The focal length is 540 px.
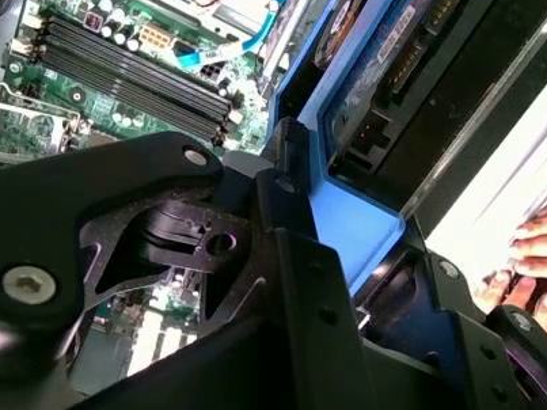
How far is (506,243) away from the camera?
46.8cm

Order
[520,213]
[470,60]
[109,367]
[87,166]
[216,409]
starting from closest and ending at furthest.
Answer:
[216,409]
[87,166]
[470,60]
[109,367]
[520,213]

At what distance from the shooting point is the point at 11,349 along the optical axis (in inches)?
2.52

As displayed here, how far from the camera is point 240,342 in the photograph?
8.0cm

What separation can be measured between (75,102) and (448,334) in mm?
353

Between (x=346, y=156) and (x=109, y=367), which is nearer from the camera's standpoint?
(x=346, y=156)

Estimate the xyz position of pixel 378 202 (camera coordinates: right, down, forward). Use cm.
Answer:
(2.8, 0.0, 14.1)

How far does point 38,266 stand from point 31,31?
32.3 centimetres

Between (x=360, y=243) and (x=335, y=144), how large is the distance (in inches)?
1.13

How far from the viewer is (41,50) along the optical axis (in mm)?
365

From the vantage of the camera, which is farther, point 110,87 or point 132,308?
point 132,308

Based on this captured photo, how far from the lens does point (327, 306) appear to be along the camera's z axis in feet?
0.275

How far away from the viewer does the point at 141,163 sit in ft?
0.330

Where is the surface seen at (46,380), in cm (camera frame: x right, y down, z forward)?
(-2.9, 2.3, 7.0)

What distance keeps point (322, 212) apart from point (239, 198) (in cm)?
3.1

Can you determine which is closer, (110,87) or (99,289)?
(99,289)

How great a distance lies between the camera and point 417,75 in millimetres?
134

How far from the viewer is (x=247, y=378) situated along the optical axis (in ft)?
0.243

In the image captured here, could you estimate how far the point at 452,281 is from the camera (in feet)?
0.402

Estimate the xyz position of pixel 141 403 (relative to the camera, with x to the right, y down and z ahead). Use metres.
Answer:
(-0.016, 0.024, 0.064)

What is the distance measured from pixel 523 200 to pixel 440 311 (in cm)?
38.3

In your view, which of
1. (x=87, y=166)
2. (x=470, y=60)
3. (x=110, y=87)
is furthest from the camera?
(x=110, y=87)
